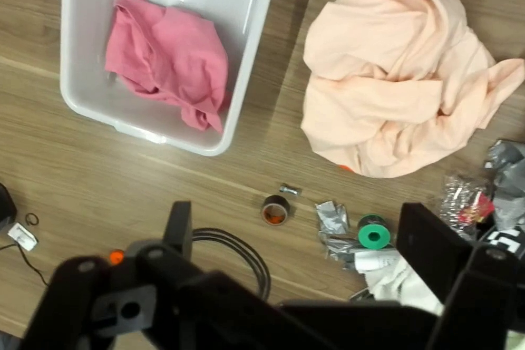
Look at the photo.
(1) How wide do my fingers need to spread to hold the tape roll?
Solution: 53 millimeters.
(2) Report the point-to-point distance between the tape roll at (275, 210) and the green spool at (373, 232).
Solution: 166 millimeters.
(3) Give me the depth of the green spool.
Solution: 642 millimeters.
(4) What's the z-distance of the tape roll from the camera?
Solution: 682 millimeters.
